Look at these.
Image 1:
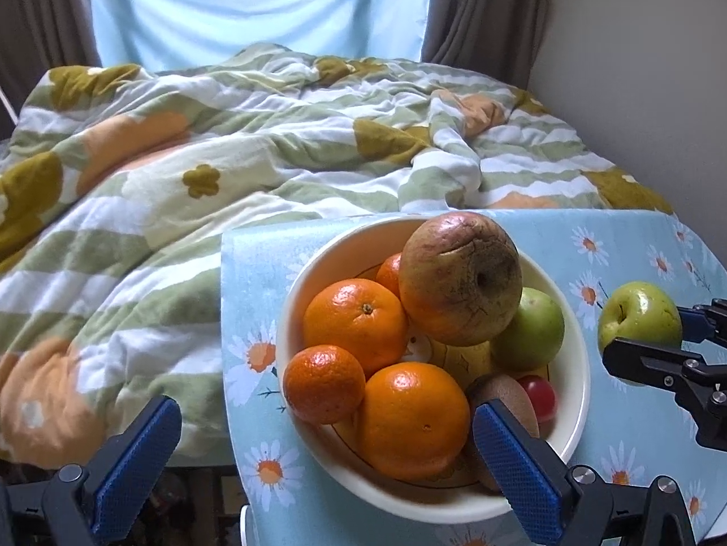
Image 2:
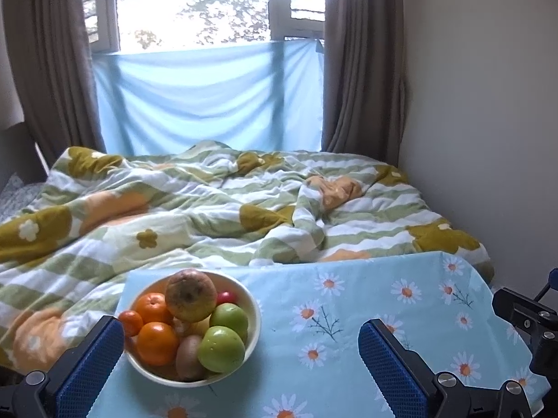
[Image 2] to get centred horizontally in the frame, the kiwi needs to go right.
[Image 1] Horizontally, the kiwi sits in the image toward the right.
